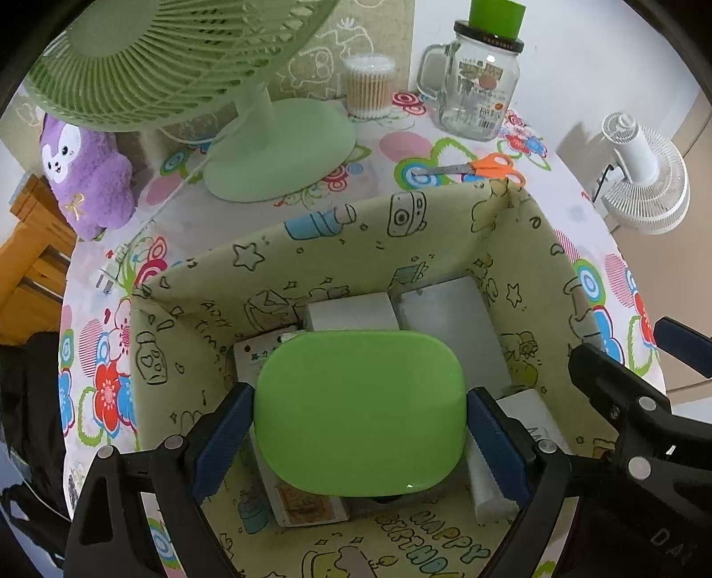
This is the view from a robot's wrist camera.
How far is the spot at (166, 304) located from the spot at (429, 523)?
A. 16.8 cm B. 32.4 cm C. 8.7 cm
A. 16.8 cm
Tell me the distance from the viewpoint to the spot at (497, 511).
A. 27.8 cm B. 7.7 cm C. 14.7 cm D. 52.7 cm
B. 7.7 cm
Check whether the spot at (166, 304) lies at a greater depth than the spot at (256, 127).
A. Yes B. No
B. No
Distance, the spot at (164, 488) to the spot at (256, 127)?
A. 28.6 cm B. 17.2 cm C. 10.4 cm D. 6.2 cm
A. 28.6 cm
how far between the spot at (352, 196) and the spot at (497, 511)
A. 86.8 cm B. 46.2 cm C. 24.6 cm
C. 24.6 cm
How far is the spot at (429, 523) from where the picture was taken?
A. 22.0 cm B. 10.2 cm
B. 10.2 cm
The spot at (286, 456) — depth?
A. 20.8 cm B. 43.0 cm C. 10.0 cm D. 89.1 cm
C. 10.0 cm
